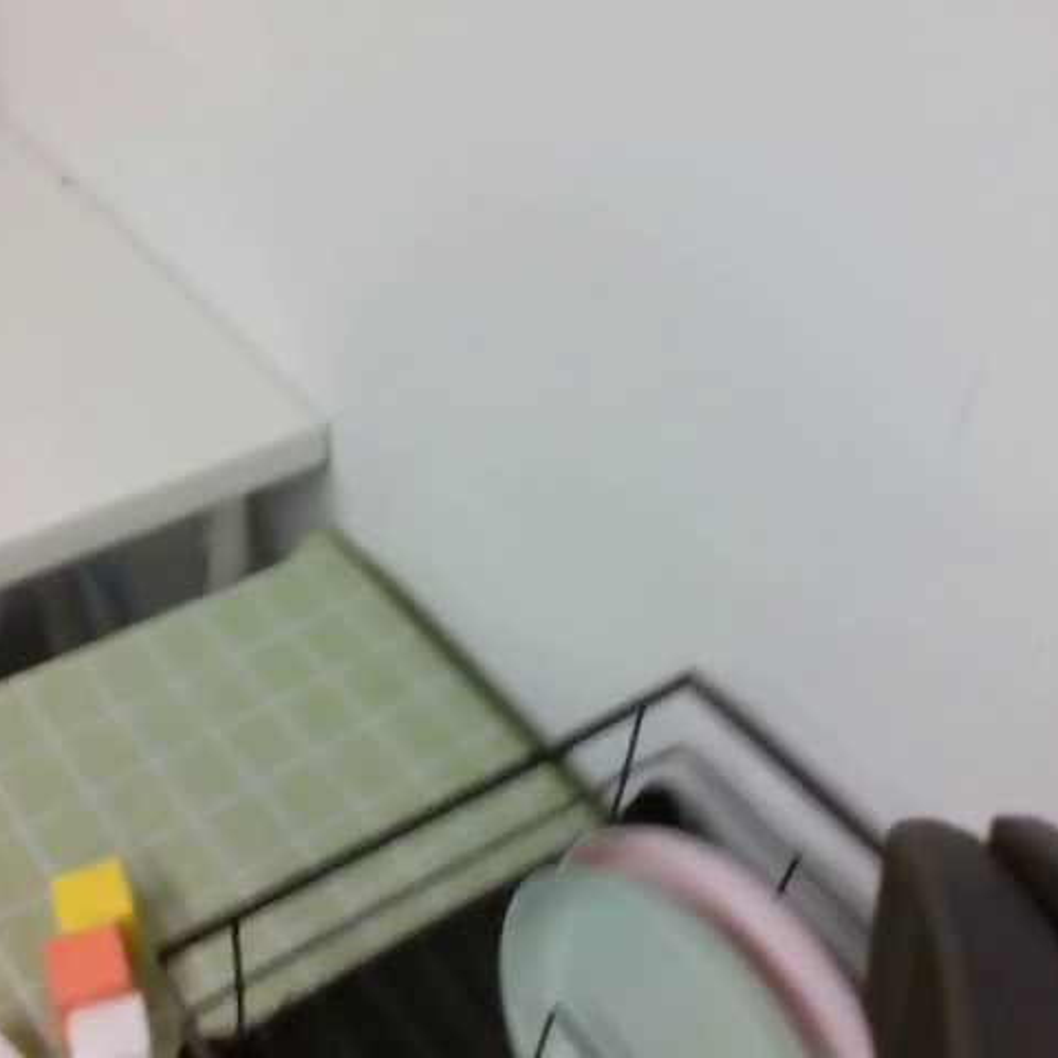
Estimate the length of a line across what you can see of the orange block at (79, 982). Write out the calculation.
Actual span ≈ 3.6 cm
Edge pixels: (51, 990), (130, 970)
Span in pixels = sqrt((130 - 51)^2 + (990 - 970)^2) = 81 px
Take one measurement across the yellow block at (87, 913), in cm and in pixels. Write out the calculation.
Actual span ≈ 3.8 cm
Edge pixels: (56, 920), (133, 903)
Span in pixels = sqrt((133 - 56)^2 + (920 - 903)^2) = 79 px
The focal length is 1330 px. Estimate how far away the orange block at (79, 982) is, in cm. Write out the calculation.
Distance = focal length * actual span / span in pixels = 1330 * 3.6 / 81 = 59.1 cm
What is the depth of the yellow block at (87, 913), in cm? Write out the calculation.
Distance = focal length * actual span / span in pixels = 1330 * 3.8 / 79 = 64.0 cm
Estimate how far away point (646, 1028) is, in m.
0.564
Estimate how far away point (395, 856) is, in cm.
71.4
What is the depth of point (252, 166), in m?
0.905
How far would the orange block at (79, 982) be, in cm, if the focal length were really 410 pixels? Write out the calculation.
Distance = focal length * actual span / span in pixels = 410 * 3.6 / 81 = 18.2 cm
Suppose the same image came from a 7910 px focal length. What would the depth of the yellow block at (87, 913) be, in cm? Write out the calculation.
Distance = focal length * actual span / span in pixels = 7910 * 3.8 / 79 = 380.5 cm
